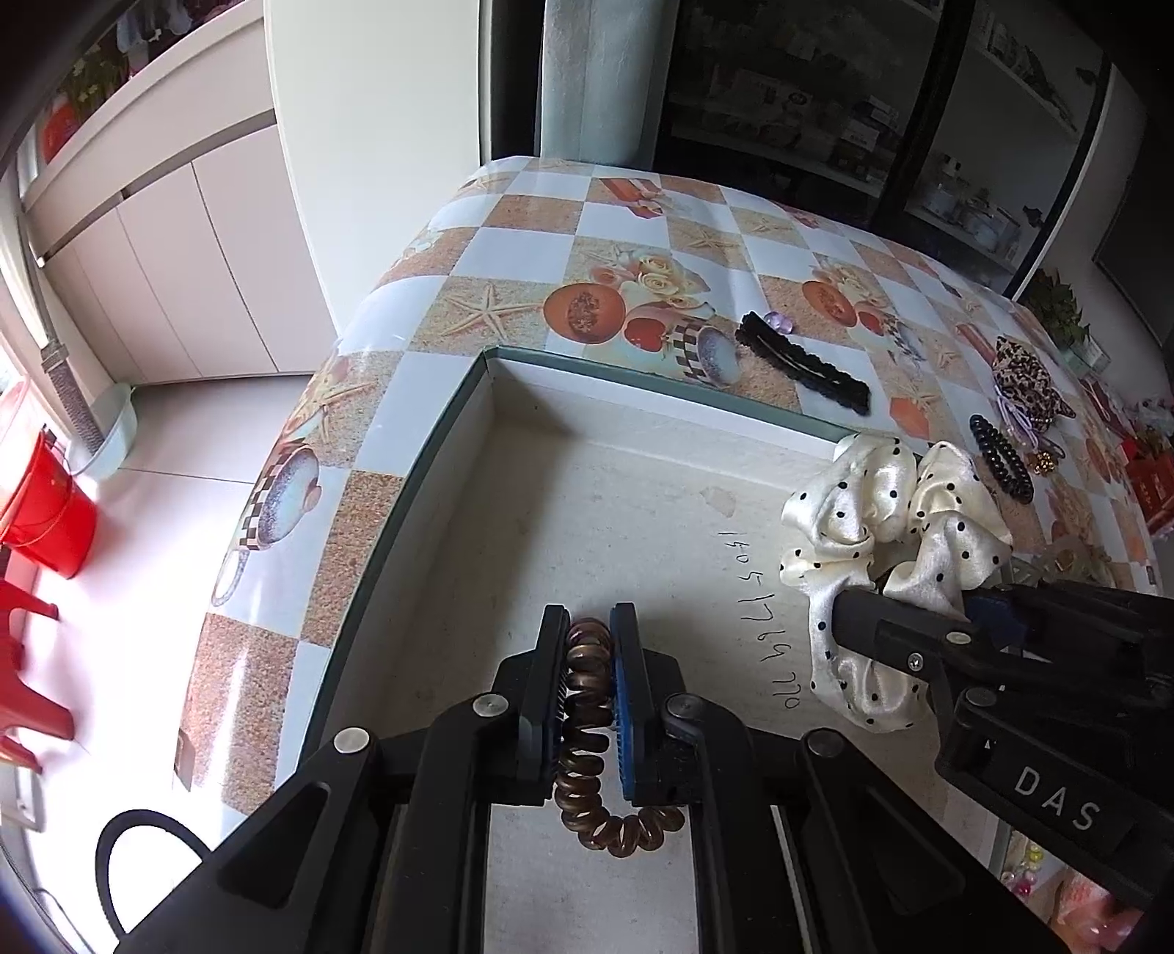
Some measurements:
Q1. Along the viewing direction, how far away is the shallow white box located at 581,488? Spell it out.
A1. fifteen centimetres

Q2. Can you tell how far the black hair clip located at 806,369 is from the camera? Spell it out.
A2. twenty-one centimetres

